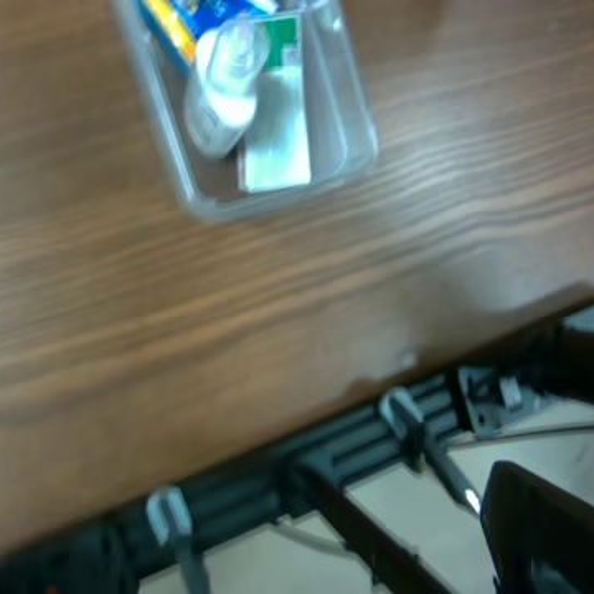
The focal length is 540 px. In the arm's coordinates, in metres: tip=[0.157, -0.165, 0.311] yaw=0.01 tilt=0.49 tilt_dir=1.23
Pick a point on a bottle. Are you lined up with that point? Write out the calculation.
Bottle: at (233, 47)
Spot straight below the gripper: (152, 341)
Gap right in the picture: about 0.038 m
Gap up in the picture: about 0.173 m
Picture right, in the arm's axes = (cos(yaw), sin(yaw)) = (cos(0.01), sin(0.01)) = (1.000, 0.010)
Picture up, in the arm's axes = (-sin(yaw), cos(yaw)) = (-0.010, 1.000)
Move = gap right * picture right + gap up * picture up = 0.038 * (1.000, 0.010) + 0.173 * (-0.010, 1.000) = (0.036, 0.173) m
New position = tip + move = (0.157, -0.165) + (0.036, 0.173) = (0.193, 0.008) m
Distance to move = sqrt(0.036^2 + 0.173^2) = 0.177 m
Lined up (within 0.02 m)? 0.177 >= 0.02, so no
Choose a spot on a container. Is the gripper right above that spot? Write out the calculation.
Container: at (344, 137)
Spot straight below the gripper: (152, 341)
Gap right in the picture: about 0.157 m
Gap up in the picture: about 0.168 m
Picture right, in the arm's axes = (cos(yaw), sin(yaw)) = (cos(0.01), sin(0.01)) = (1.000, 0.010)
Picture up, in the arm's axes = (-sin(yaw), cos(yaw)) = (-0.010, 1.000)
Move = gap right * picture right + gap up * picture up = 0.157 * (1.000, 0.010) + 0.168 * (-0.010, 1.000) = (0.155, 0.170) m
New position = tip + move = (0.157, -0.165) + (0.155, 0.170) = (0.312, 0.005) m
Distance to move = sqrt(0.155^2 + 0.170^2) = 0.230 m
Lined up (within 0.02 m)? 0.230 >= 0.02, so no
